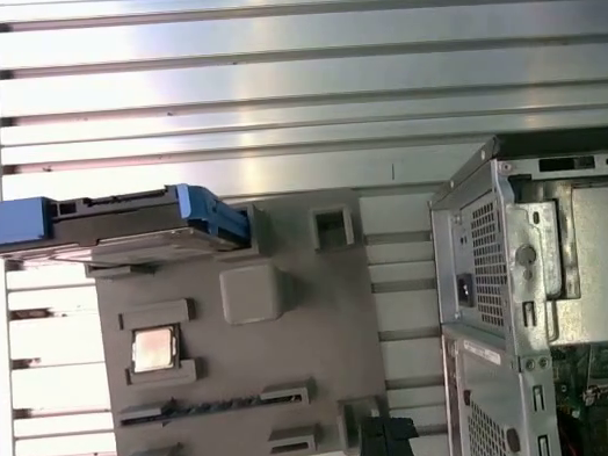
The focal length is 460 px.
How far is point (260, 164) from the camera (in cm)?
38.0
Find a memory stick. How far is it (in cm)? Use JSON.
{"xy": [208, 409], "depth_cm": 35.4}
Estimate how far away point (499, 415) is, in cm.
23.7
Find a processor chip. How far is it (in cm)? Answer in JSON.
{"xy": [156, 349], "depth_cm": 35.5}
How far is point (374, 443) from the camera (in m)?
0.14
